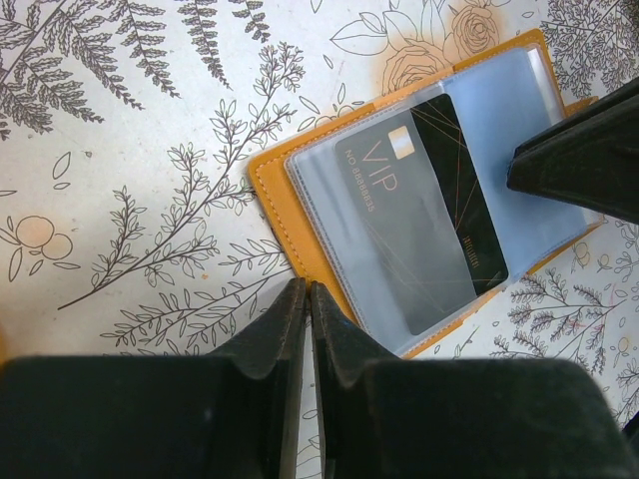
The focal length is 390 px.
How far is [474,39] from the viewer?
17.5 cm

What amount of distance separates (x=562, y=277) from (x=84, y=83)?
0.761ft

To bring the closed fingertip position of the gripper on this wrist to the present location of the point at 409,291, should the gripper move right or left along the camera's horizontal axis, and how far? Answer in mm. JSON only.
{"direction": "right", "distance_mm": 42}

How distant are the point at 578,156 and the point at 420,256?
68mm

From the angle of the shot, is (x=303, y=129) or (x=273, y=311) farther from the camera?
(x=303, y=129)

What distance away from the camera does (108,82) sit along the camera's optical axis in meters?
0.12

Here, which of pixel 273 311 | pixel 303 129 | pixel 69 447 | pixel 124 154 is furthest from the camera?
pixel 303 129

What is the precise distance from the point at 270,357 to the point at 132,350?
0.254 feet

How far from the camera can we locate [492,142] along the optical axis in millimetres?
170

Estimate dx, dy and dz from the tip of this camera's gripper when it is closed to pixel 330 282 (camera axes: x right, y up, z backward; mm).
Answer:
(9, 3, -2)

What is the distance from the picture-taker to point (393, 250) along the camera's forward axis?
157 mm

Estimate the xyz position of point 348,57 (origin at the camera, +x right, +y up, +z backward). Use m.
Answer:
(0.015, 0.073, -0.154)

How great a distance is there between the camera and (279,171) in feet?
0.47

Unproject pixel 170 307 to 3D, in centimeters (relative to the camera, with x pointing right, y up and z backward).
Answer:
(-4.9, -2.3, -13.6)

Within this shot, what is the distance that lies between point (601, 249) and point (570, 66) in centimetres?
10.1

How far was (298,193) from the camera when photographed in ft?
0.47

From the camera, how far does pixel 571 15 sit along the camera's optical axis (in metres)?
0.20

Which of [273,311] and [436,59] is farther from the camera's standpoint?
[436,59]

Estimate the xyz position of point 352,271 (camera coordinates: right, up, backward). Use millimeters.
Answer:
(16, -11, -152)

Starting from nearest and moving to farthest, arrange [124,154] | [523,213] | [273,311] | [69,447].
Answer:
[69,447]
[273,311]
[124,154]
[523,213]

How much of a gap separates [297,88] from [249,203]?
0.05m

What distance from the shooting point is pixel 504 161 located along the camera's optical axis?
0.569 feet

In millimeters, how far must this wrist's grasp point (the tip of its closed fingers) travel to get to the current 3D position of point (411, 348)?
54

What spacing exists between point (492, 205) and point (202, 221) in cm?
12.3

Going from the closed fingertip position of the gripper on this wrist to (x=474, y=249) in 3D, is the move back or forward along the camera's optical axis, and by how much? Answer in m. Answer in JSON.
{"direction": "forward", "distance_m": 0.020}

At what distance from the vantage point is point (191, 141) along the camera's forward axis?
0.14 metres

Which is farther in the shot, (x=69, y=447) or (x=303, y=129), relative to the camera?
(x=303, y=129)
